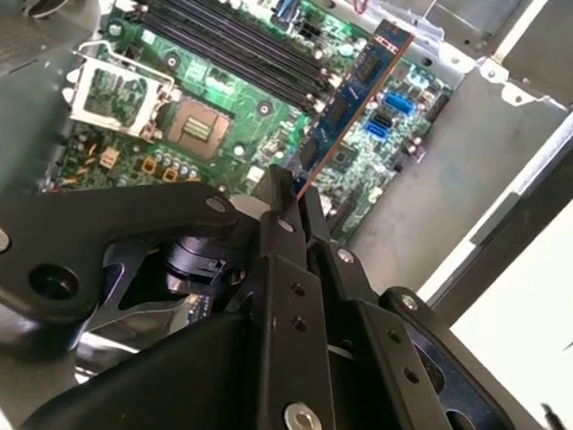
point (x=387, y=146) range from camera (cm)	37.3
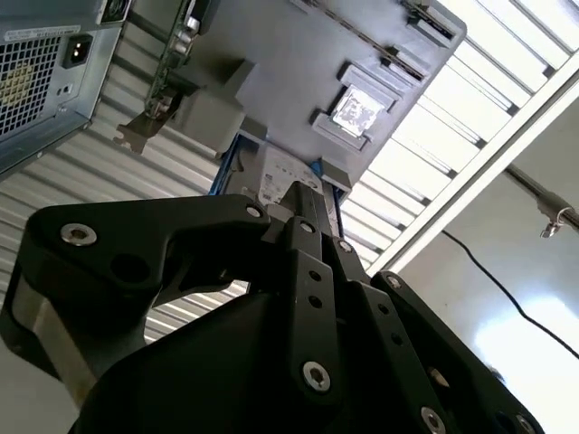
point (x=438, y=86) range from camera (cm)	32.4
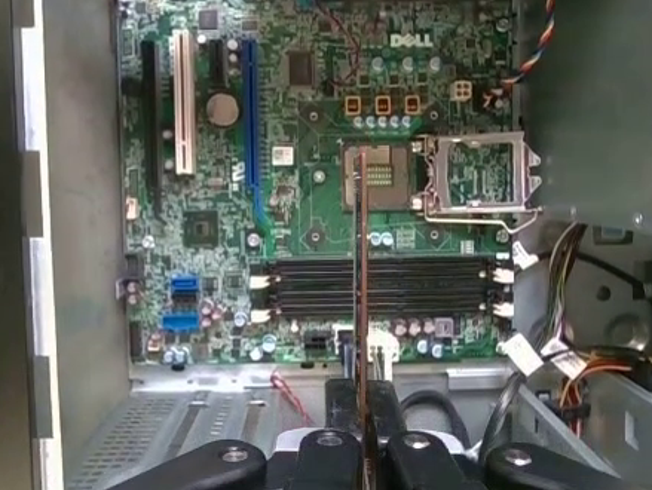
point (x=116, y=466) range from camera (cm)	28.6
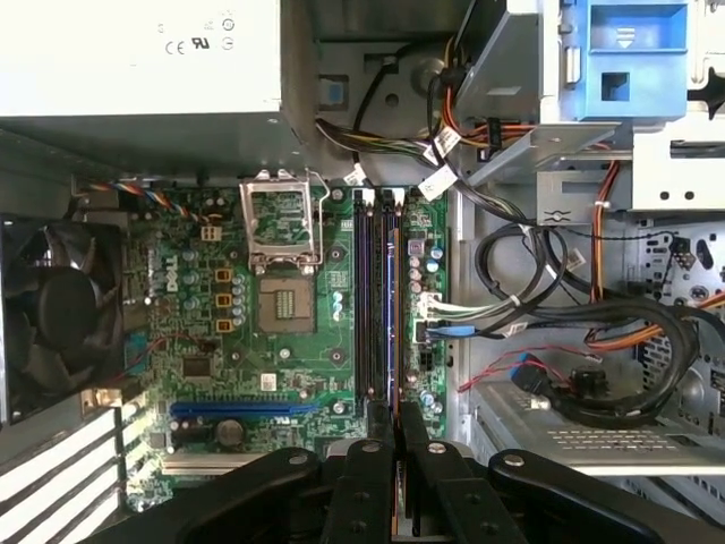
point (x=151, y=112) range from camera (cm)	18.4
